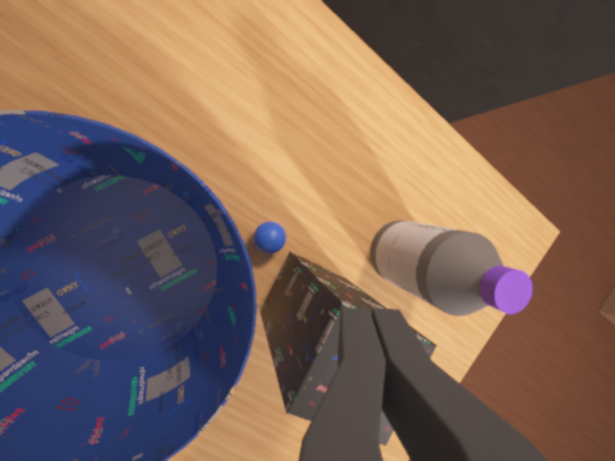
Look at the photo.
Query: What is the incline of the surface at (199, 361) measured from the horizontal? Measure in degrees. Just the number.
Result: 73
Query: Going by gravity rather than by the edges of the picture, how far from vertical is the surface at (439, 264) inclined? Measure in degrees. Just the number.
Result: 36
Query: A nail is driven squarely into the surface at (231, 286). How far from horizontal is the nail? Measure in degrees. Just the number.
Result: 20
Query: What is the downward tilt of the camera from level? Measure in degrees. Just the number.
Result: 75
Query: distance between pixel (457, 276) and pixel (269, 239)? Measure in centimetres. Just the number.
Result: 15.5
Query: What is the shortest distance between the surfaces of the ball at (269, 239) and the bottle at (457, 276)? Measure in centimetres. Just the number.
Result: 9.6
